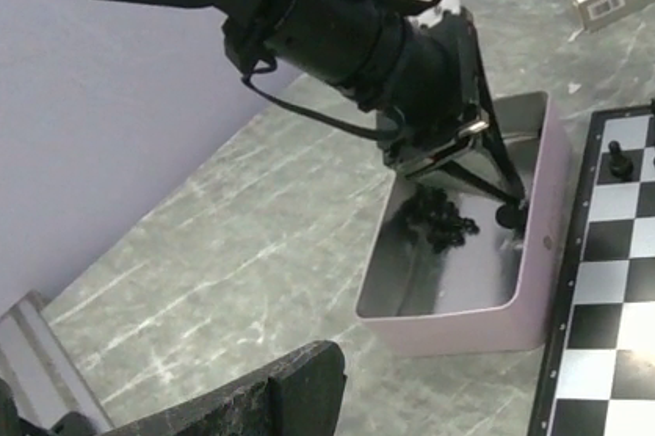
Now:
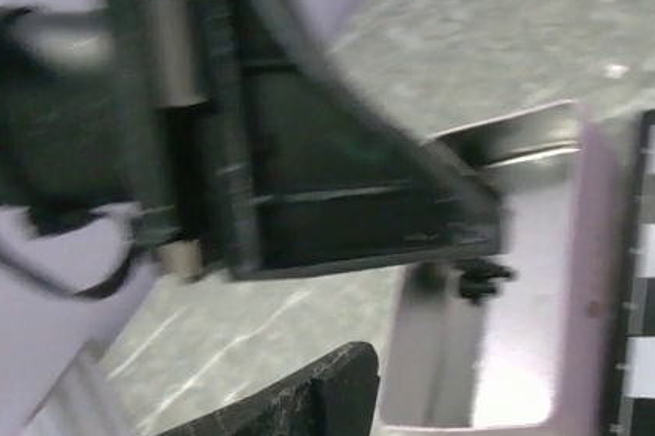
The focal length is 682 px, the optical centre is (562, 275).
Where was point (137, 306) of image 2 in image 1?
[91, 262]
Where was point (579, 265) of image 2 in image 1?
[540, 204]
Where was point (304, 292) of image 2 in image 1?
[277, 246]
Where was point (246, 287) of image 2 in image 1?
[217, 242]
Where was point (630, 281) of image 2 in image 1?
[581, 224]
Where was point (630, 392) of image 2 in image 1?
[575, 301]
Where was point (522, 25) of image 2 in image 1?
[497, 54]
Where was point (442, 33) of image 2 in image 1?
hidden
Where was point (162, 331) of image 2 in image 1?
[118, 283]
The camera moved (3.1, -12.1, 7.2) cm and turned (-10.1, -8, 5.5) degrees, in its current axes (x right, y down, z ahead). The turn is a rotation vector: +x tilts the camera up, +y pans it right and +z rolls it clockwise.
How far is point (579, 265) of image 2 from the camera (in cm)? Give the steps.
Match in image 1: (540, 204)
Lens distortion: small
Corrected for the turn = (540, 204) rotated by (10.1, 8, -5.5) degrees = (624, 76)
Shift in y = 76 − 265 = -189 px
Pixels from centre = 76 − 275 = -199 px
Depth = (focal length × move down − pixels from centre × move ahead) ÷ shift = (682 × (-12.1) − (-199) × 7.2) ÷ (-189) = (-8252.2 − (-1432.8)) ÷ (-189) = -6819.4 ÷ (-189) = 36.1 cm
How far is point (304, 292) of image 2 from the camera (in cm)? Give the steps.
Match in image 1: (277, 246)
Lens distortion: small
Corrected for the turn = (277, 246) rotated by (10.1, 8, -5.5) degrees = (372, 150)
Shift in y = 150 − 292 = -142 px
Pixels from centre = 150 − 275 = -125 px
Depth = (focal length × move down − pixels from centre × move ahead) ÷ shift = (682 × (-12.1) − (-125) × 7.2) ÷ (-142) = (-8252.2 − (-900)) ÷ (-142) = -7352.2 ÷ (-142) = 51.8 cm
